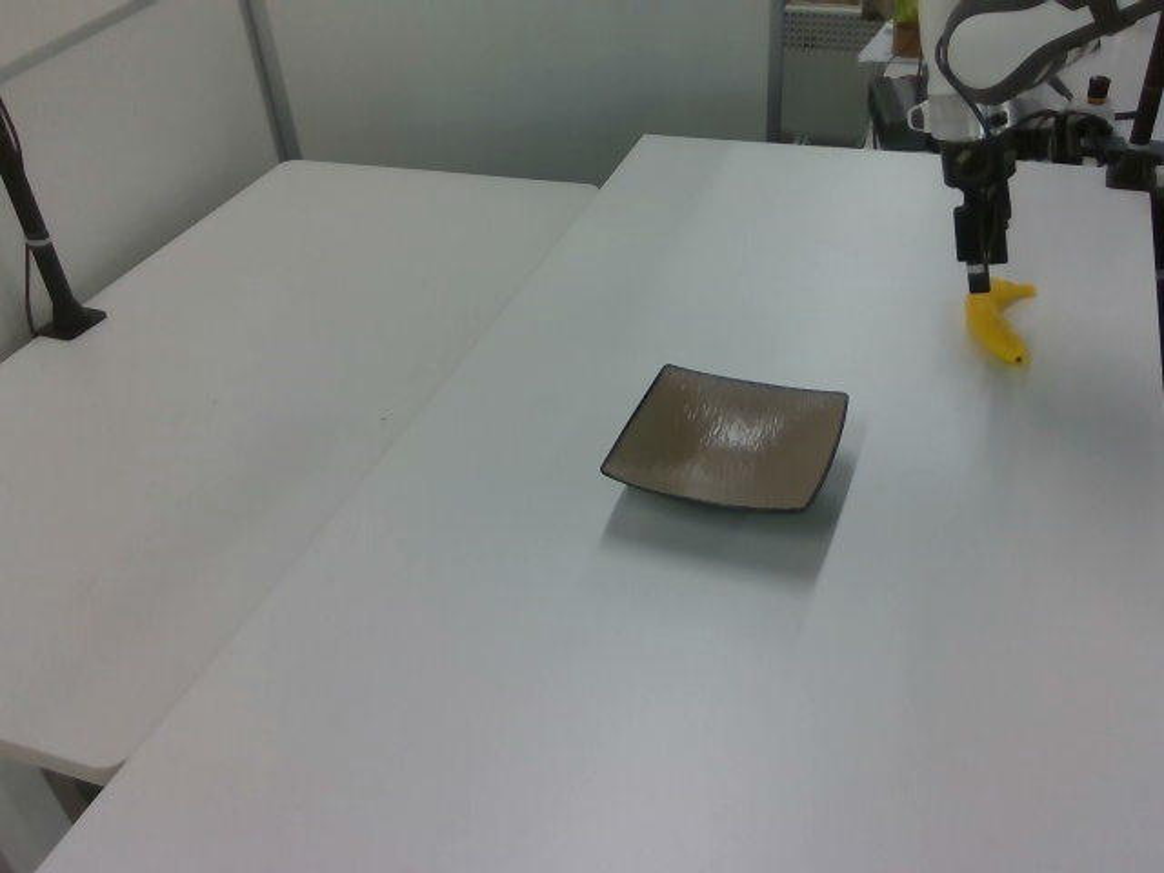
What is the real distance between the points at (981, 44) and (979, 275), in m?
0.280
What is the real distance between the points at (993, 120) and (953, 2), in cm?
12.7
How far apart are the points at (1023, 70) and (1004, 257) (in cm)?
32.2
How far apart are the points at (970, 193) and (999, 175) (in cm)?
3.4
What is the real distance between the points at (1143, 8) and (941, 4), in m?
0.231
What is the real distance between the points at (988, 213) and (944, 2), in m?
0.229
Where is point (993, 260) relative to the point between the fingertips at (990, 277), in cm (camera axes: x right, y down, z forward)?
1.6, -2.4, 3.3
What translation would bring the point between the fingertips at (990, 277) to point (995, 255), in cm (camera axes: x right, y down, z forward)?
1.7, -3.0, 2.9
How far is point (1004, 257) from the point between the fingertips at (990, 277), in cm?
4.5
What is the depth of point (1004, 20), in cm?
99.7
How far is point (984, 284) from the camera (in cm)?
121.7
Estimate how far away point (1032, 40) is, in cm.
98.9
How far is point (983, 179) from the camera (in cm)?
118.3
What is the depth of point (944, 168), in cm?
121.0
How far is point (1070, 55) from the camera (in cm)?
105.5
